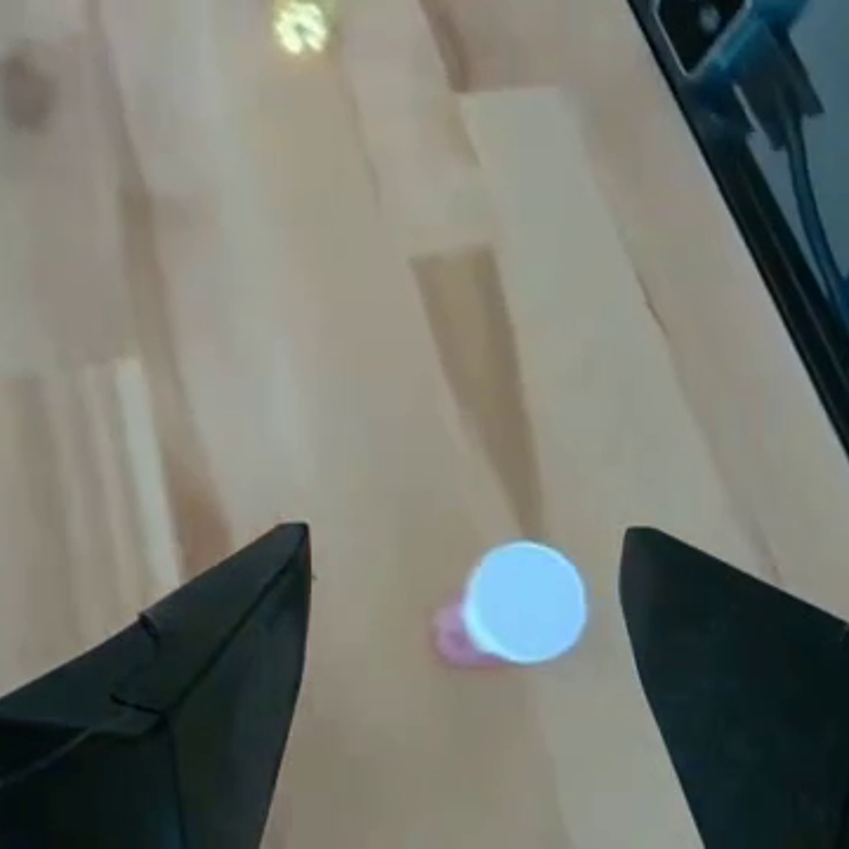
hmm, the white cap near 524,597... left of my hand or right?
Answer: right
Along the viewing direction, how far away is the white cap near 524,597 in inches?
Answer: 6.7
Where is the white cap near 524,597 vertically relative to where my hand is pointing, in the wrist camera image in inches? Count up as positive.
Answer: -1.5
